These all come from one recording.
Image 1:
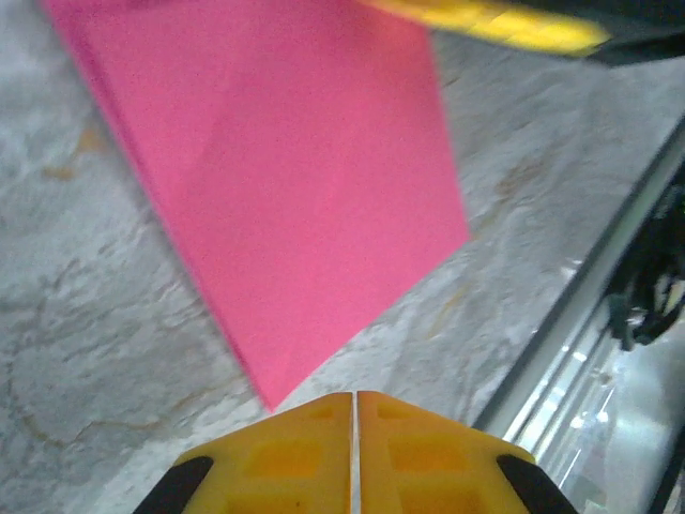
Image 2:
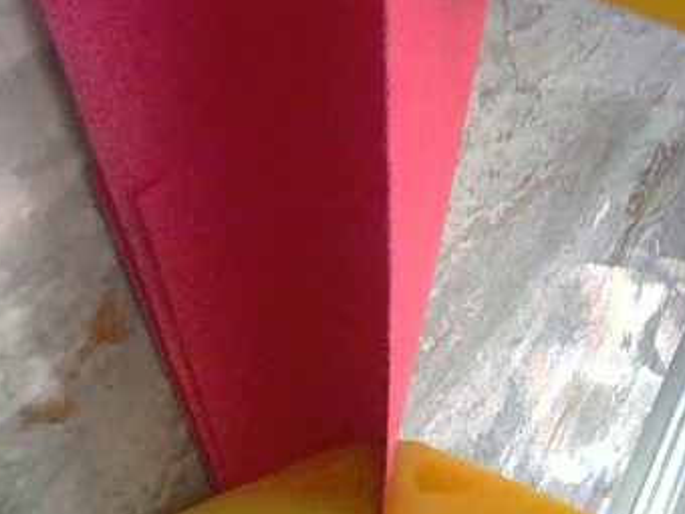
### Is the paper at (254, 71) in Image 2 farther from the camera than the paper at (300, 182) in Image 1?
No

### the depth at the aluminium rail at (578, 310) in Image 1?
25.2 cm

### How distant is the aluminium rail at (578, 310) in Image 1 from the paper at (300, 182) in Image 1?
21.6 cm

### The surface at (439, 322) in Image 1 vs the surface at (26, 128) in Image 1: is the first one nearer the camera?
No

